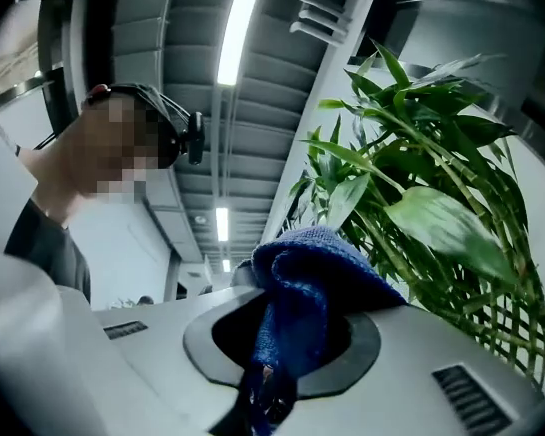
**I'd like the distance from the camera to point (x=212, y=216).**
11.6ft

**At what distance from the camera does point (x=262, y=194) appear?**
10.5ft

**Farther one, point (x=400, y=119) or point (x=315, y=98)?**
point (x=315, y=98)

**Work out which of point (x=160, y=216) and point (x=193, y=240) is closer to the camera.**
point (x=160, y=216)

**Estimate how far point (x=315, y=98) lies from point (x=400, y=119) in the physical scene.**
6.2ft

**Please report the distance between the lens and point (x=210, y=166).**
8.1ft

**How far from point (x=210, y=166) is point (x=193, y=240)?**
7.0ft

